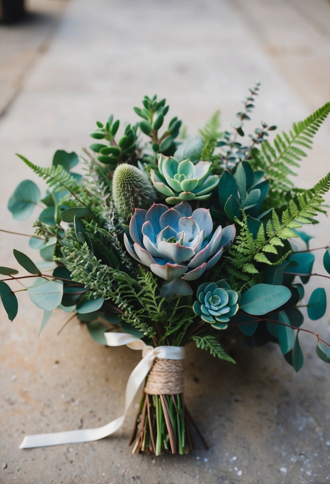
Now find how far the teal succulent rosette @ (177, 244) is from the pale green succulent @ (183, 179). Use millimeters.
About 99 mm.
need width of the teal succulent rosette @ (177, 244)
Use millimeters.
Something like 109 mm.
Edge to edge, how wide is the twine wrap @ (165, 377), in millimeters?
Something like 49 mm.
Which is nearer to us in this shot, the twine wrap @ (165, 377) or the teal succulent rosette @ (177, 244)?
Going with the teal succulent rosette.
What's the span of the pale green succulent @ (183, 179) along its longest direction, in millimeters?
Around 76 mm, longest side.
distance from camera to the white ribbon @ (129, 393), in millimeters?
Looks like 775 mm.
